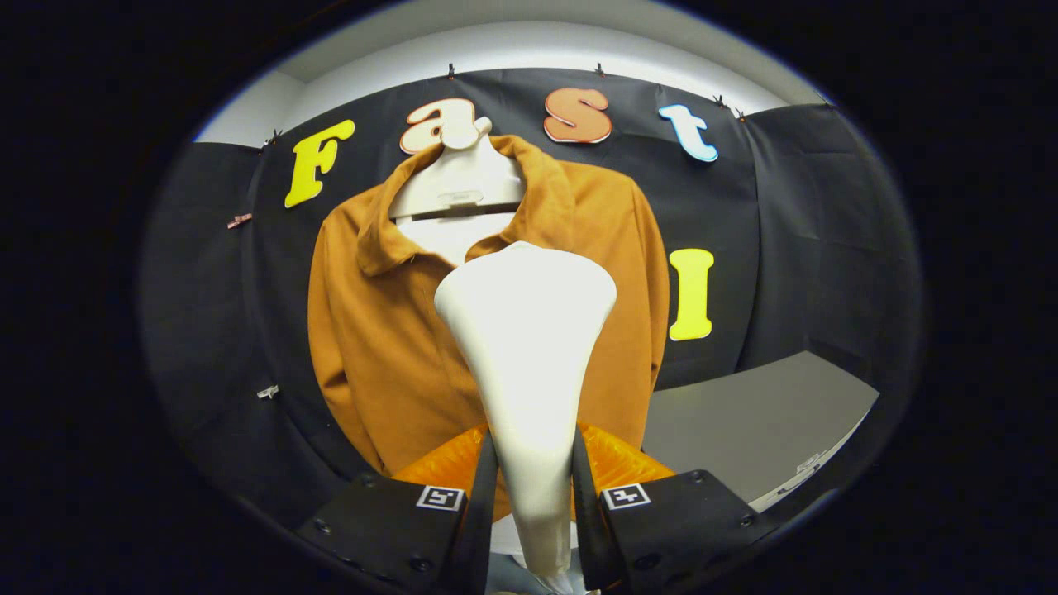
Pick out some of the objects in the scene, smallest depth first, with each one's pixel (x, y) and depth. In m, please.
1. white mannequin: [469, 170], 0.237 m
2. yellow letter: [692, 266], 0.728 m

